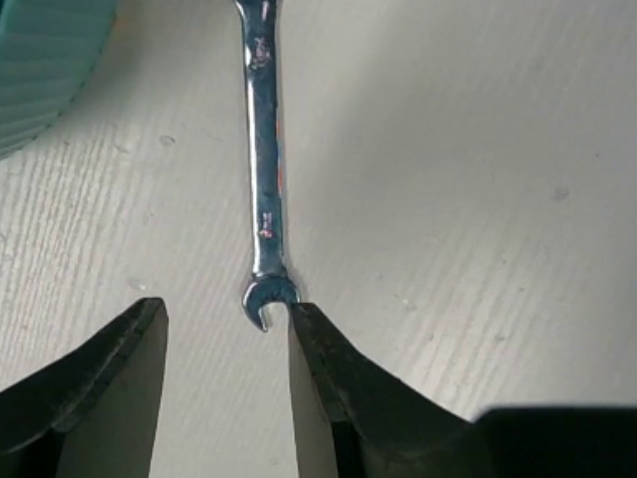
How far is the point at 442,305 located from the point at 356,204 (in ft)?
0.15

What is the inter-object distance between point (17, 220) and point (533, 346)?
18.6cm

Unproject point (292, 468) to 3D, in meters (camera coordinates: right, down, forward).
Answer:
(-0.010, 0.087, 0.246)

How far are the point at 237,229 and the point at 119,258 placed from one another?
0.04 metres

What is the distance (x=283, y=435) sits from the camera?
0.795 ft

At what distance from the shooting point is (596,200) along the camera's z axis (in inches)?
8.68

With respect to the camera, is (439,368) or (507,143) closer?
(507,143)

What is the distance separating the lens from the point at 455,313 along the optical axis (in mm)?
230

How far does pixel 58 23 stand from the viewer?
0.13 metres

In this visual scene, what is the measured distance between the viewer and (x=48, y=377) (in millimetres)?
92

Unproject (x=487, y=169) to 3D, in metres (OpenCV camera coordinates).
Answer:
(0.054, -0.023, 0.217)

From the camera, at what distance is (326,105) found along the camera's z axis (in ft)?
0.69

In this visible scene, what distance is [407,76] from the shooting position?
0.21m

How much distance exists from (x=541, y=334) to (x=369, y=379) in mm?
154

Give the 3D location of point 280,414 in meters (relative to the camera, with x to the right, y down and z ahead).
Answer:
(-0.014, 0.065, 0.240)

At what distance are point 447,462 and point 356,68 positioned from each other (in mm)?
177

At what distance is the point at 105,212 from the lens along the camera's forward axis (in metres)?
0.22

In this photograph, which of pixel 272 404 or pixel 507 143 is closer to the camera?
pixel 507 143

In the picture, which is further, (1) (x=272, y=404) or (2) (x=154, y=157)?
(1) (x=272, y=404)

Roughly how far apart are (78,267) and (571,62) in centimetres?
17.6

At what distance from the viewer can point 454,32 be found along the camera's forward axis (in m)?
0.20
